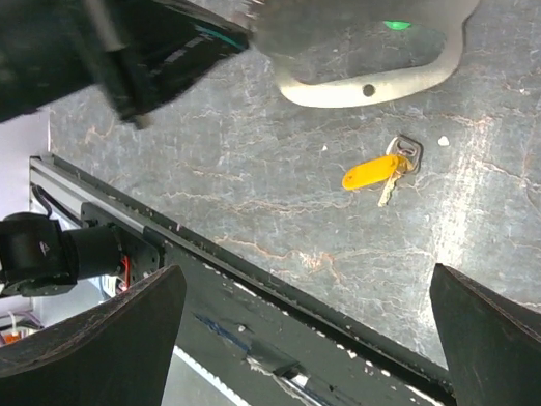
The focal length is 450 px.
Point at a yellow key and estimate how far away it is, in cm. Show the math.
Pixel: (373, 171)
Edges: (342, 182), (407, 160)
Size in pixels = √((407 − 342)² + (182 − 160)²) = 69 px
True size ≈ 5.1 cm
Distance from the camera = focal length × true size / size in pixels = 450 × 5.1 / 69 = 33.3 cm
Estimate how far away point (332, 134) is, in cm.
34.9
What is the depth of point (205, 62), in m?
0.282
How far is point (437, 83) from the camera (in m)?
0.290
